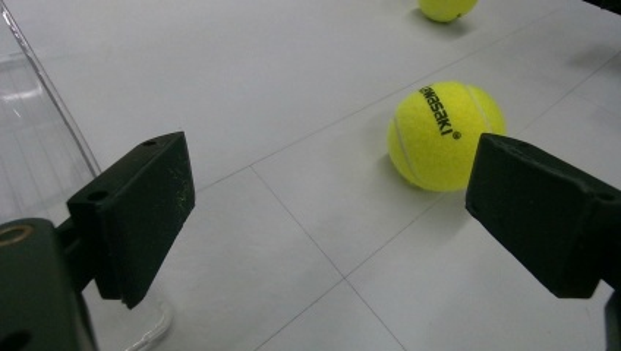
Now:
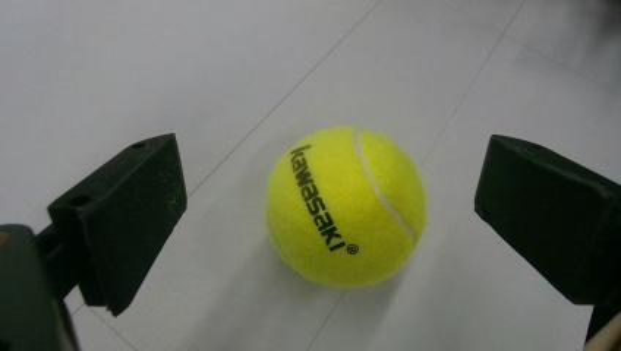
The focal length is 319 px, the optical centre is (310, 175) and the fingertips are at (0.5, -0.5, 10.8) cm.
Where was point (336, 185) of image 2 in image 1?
[452, 96]
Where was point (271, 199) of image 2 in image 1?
[402, 110]
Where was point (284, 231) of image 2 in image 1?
[410, 125]
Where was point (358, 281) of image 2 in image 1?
[454, 168]
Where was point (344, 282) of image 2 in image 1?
[443, 169]
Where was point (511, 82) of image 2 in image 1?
[577, 121]
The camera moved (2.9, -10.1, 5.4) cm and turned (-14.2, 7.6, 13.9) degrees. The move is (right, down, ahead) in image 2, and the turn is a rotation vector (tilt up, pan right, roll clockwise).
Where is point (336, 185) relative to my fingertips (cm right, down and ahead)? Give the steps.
Same point in image 1: (452, 96)
Lens distortion: small
With the camera's turn undone = (452, 96) rotated by (14.2, -7.6, -13.9) degrees = (383, -19)
Shift in y = -19 - 185 = -204 px
Pixels from centre = -19 - 175 = -194 px
Depth = (focal length · move down - pixels from centre · move ahead) / shift = (319 · (-10.1) - (-194) · 5.4) / (-204) = (-3221.9 - (-1047.6)) / (-204) = -2174.3 / (-204) = 10.7 cm
Right of the camera = (x - centre x) · depth / focal length = (336 - 310) · 10.7 / 319 = 0.9 cm
Down from the camera = (y - centre y) · depth / focal length = (185 - 175) · 10.7 / 319 = 0.3 cm
From the fingertips = (right, down, depth) - fingertips = (0.9, 0.3, 10.7) - (0.5, -0.5, 10.8) = (0.4, 0.8, -0.1) cm
Between the fingers? yes
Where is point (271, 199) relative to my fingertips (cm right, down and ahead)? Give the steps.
Same point in image 1: (402, 110)
Lens distortion: small
With the camera's turn undone = (402, 110) rotated by (14.2, -7.6, -13.9) degrees = (335, 8)
Shift in y = 8 - 199 = -191 px
Pixels from centre = 8 - 175 = -167 px
Depth = (focal length · move down - pixels from centre · move ahead) / shift = (319 · (-10.1) - (-167) · 5.4) / (-191) = (-3221.9 - (-901.8)) / (-191) = -2320.1 / (-191) = 12.1 cm
Right of the camera = (x - centre x) · depth / focal length = (271 - 310) · 12.1 / 319 = -1.5 cm
Down from the camera = (y - centre y) · depth / focal length = (199 - 175) · 12.1 / 319 = 0.9 cm
From the fingertips = (right, down, depth) - fingertips = (-1.5, 0.9, 12.1) - (0.5, -0.5, 10.8) = (-2.0, 1.4, 1.3) cm
Between the fingers? maybe
